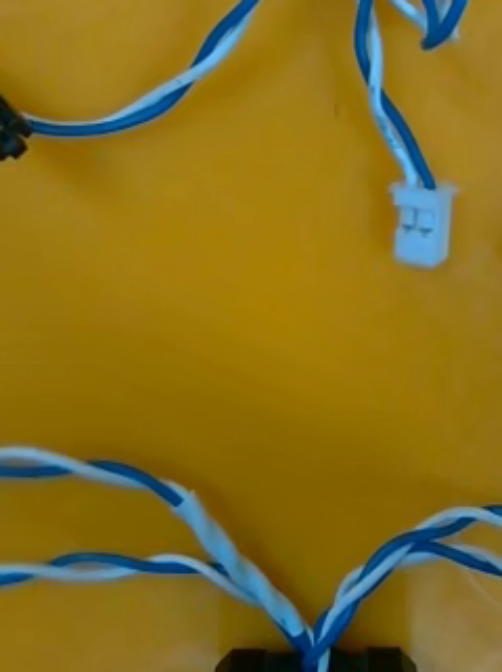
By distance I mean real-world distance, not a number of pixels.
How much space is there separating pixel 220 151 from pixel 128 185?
10mm

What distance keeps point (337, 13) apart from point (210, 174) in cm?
2.1

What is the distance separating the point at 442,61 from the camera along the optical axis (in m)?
0.080

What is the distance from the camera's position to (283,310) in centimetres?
9.0

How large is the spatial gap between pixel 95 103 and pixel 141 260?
0.055 feet

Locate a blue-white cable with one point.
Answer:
[461,536]

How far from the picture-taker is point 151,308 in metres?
0.090

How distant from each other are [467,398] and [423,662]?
3.5 centimetres

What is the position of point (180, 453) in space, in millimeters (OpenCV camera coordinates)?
(-8, 13, 96)

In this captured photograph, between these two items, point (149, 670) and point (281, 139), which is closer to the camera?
point (281, 139)

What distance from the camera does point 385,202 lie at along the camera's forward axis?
8.5 centimetres

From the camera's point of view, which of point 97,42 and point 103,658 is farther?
point 103,658

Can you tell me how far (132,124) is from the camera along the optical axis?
8.3 centimetres

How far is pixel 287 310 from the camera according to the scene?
0.090 meters

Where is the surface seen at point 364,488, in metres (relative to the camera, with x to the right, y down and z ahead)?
(0.013, 0.017, 0.096)

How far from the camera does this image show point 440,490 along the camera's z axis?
95mm

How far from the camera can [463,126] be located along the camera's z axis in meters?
0.082
